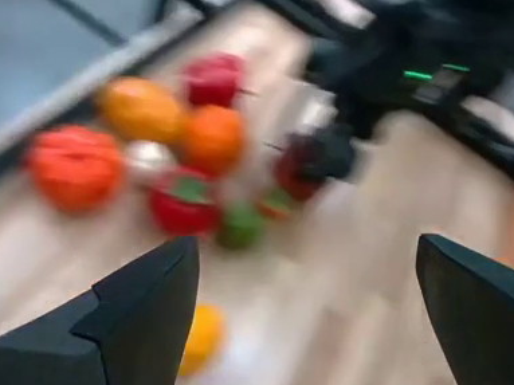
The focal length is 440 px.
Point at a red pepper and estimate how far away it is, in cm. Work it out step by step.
Location: (183, 196)
Edge pixels: (149, 201), (218, 201)
Size in the image = 218 - 149 = 69 px
Actual size: about 6.2 cm
Distance from the camera = focal length * actual size / size in the image = 440 * 6.2 / 69 = 39.5 cm
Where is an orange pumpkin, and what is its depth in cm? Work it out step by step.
Location: (75, 168)
Edge pixels: (63, 126), (89, 209)
Size in the image = sqrt((89 - 63)^2 + (209 - 126)^2) = 87 px
Actual size: about 8.0 cm
Distance from the camera = focal length * actual size / size in the image = 440 * 8.0 / 87 = 40.5 cm
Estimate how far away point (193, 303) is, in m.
0.100
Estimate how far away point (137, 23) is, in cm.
186.6
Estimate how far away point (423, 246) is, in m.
0.105
